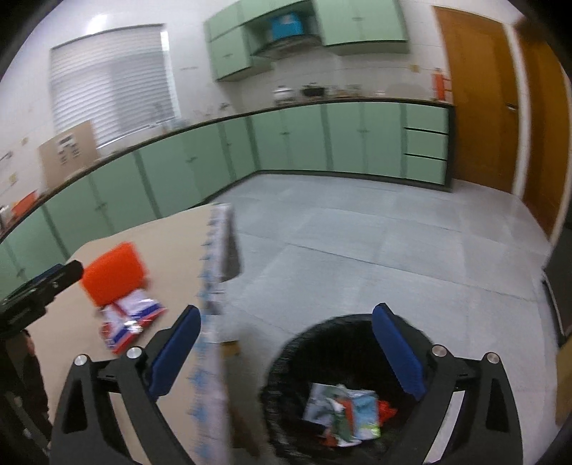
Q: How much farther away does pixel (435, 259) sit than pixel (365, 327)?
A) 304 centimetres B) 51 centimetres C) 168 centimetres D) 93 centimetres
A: B
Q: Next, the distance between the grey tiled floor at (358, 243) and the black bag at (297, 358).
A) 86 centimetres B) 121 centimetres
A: A
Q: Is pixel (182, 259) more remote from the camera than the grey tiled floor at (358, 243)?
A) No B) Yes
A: A
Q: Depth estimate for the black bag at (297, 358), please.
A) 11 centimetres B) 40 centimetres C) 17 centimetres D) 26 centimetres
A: B
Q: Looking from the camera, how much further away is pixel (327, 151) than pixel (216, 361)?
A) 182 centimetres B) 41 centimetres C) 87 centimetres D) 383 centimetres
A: A
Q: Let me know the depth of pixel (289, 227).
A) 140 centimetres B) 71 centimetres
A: A
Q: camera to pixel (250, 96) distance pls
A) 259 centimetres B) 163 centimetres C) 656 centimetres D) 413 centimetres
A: A
